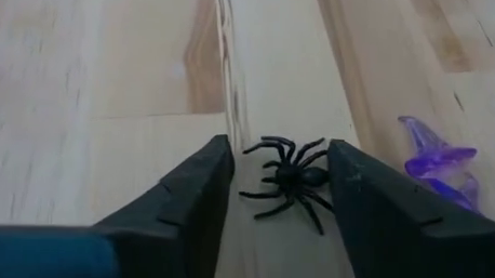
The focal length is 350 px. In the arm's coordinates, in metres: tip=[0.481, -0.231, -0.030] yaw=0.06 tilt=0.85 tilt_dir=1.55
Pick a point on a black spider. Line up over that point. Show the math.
Black spider: pixel (288, 180)
Where the gripper would land: (279, 163)
Offset right in the image: about 0.003 m
Offset up in the image: about -0.005 m
Image right, in the arm's axes = (cos(yaw), sin(yaw)) = (cos(0.06), sin(0.06)) = (0.998, 0.060)
Image up, in the arm's axes = (-sin(yaw), cos(yaw)) = (-0.060, 0.998)
Move = offset right * image right + offset up * image up = 0.003 * (0.998, 0.060) + (-0.005) * (-0.060, 0.998) = (0.003, -0.005) m
New position = tip + move = (0.481, -0.231) + (0.003, -0.005) = (0.484, -0.236) m
Distance to move = sqrt(0.003^2 + (-0.005)^2) = 0.006 m
Already lined up (within 0.02 m)? 0.006 < 0.02, so yes
